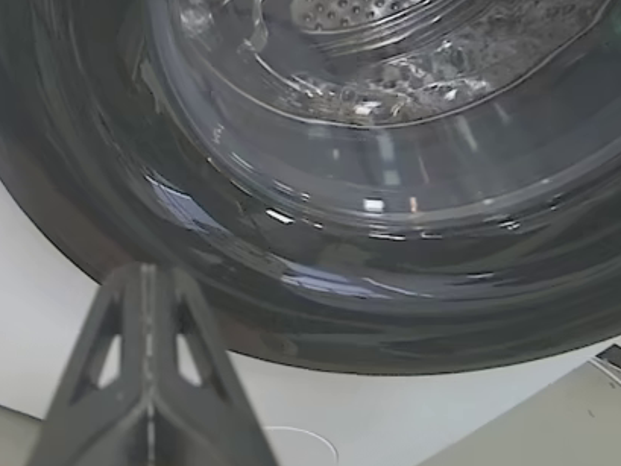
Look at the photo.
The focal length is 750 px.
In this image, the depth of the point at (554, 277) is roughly 45.4 cm.
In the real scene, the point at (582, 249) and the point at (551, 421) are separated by 73.7 cm, point to point.
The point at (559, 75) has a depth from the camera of 44.8 cm.
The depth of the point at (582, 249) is 45.3 cm.
